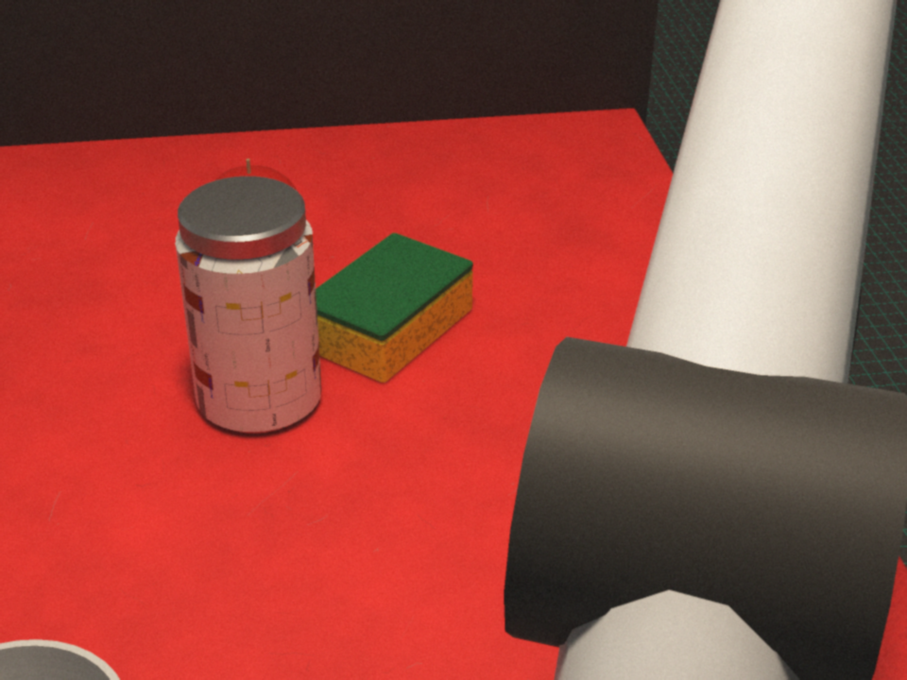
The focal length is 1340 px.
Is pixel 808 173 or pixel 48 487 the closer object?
pixel 808 173

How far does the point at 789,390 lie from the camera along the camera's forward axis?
1.141 feet

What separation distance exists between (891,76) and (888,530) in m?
3.043

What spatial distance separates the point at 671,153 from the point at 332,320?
210.4cm

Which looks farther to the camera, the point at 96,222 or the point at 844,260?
the point at 96,222

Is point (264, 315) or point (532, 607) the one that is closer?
point (532, 607)

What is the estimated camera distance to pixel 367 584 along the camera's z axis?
2.255 feet

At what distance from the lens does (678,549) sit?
0.329m

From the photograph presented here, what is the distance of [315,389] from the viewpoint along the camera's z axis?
789 mm

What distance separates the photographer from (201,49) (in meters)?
1.047

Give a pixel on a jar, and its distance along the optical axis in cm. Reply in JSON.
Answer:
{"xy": [249, 302], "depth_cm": 72.4}

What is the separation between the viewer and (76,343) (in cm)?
85.4

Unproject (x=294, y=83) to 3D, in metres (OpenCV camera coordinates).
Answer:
(-0.127, -0.205, 1.075)

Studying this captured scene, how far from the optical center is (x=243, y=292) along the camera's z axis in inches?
28.31

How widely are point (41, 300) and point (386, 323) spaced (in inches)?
9.80

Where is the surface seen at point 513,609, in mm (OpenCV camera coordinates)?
(16, 70, 350)

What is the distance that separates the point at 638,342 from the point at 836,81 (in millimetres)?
126

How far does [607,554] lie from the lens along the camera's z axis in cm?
33.3
